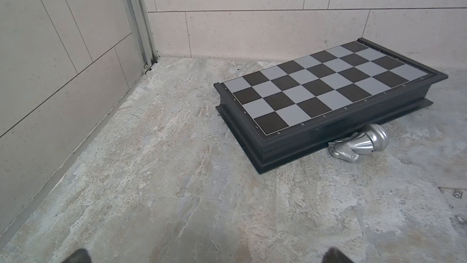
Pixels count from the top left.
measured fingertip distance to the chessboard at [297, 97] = 23.5 cm
